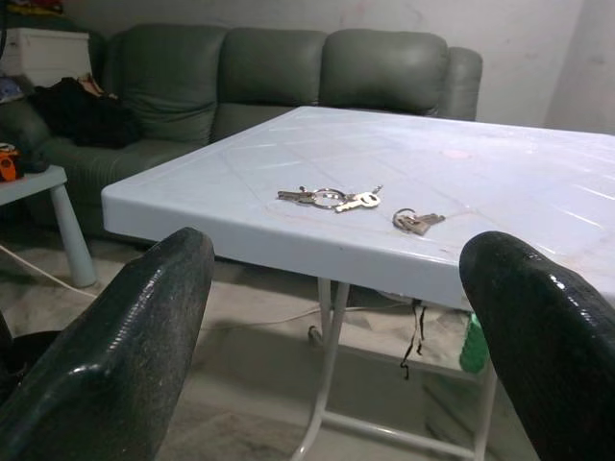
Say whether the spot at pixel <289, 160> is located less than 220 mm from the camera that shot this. No.
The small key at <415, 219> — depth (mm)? 372 mm.
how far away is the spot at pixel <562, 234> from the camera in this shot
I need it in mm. 362 mm.
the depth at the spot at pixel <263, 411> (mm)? 981 mm.
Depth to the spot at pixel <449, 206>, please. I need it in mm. 411 mm.
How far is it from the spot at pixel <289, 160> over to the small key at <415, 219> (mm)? 223 mm.
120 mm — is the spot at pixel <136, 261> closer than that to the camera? Yes.
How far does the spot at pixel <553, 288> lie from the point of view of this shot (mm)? 70 mm.
